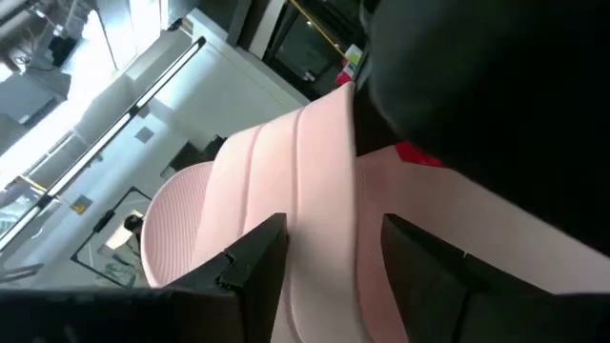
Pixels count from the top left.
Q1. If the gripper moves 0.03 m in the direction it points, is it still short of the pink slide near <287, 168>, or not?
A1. Nope

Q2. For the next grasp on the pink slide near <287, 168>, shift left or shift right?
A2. Left

